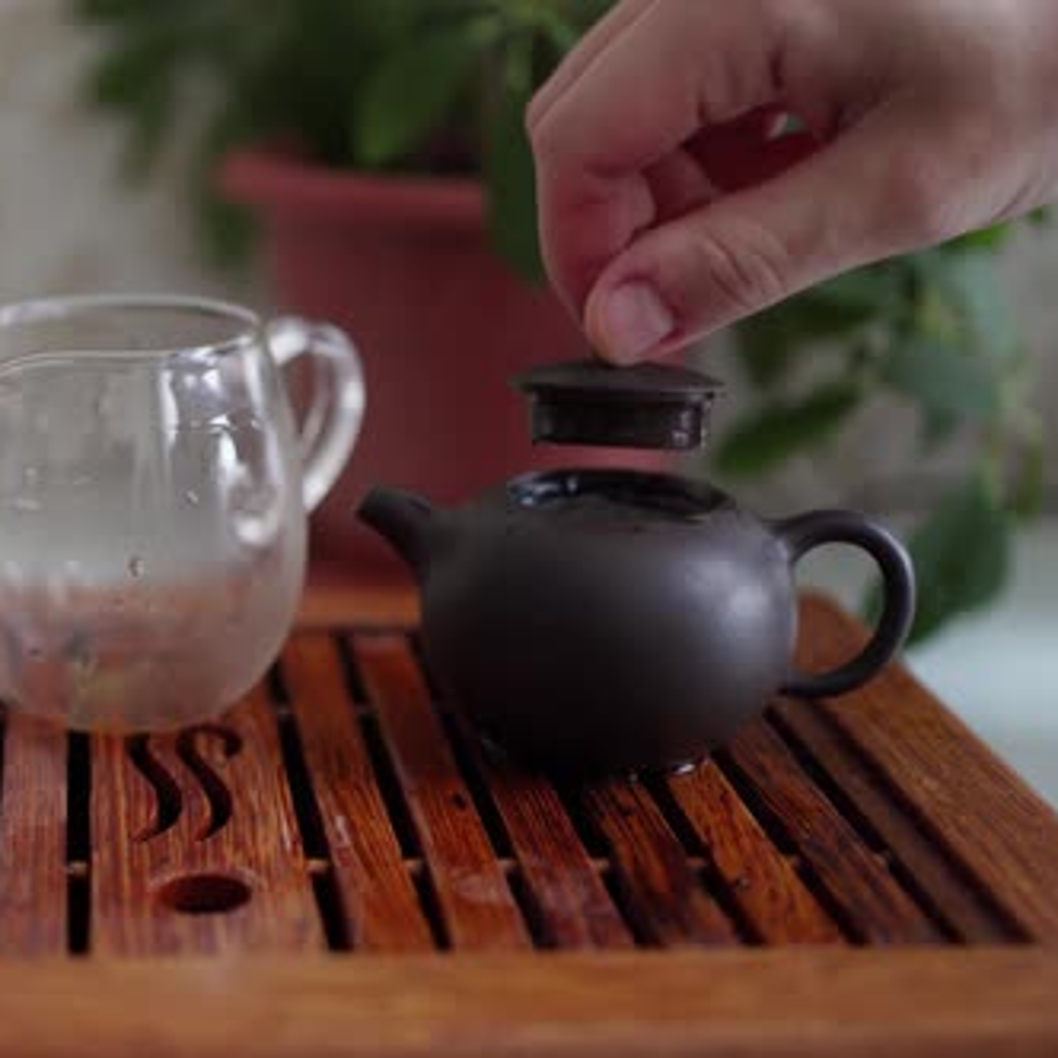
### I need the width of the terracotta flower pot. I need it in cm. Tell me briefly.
Probably around 13.8 centimetres.

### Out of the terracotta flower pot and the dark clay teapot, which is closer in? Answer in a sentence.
The dark clay teapot is nearer the lens.

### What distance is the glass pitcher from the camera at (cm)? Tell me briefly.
Somewhere near 69.7 centimetres.

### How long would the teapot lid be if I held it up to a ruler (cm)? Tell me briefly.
close to 4.7 centimetres

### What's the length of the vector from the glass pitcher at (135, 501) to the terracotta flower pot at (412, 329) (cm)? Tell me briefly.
About 29.2 centimetres, straight-line.

